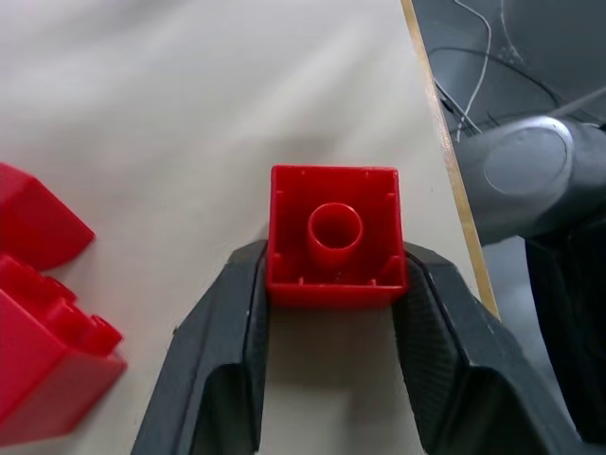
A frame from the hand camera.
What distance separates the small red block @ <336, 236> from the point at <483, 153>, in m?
roughly 0.228 m
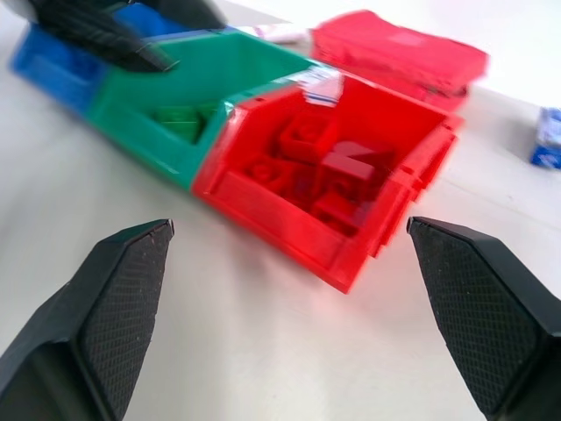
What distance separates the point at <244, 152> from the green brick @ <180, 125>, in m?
roughly 0.084 m
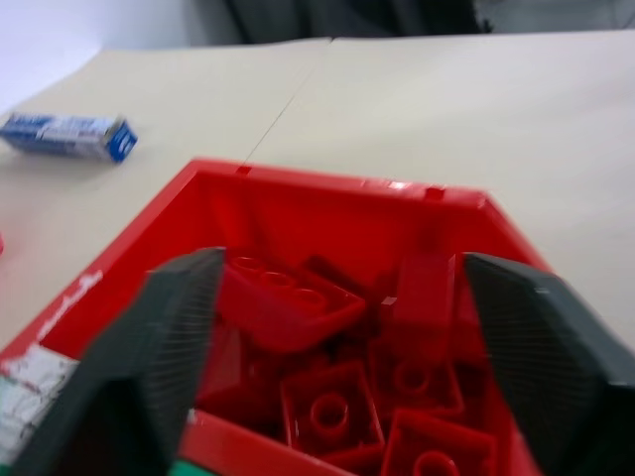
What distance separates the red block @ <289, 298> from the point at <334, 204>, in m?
roughly 0.049 m
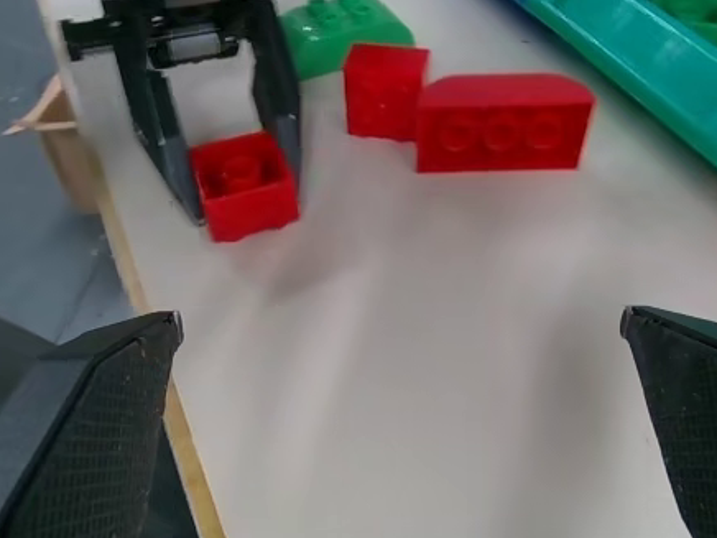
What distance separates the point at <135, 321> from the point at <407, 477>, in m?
roughly 0.102 m
